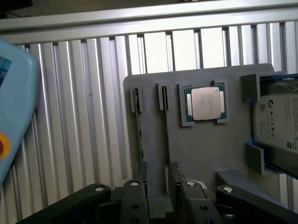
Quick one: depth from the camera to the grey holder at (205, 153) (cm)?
29.6
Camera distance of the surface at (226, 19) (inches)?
11.6
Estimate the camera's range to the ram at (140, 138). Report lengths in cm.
28.8
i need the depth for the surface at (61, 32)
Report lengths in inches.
11.3
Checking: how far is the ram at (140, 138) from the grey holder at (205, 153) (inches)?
3.6
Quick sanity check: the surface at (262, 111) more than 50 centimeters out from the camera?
nope
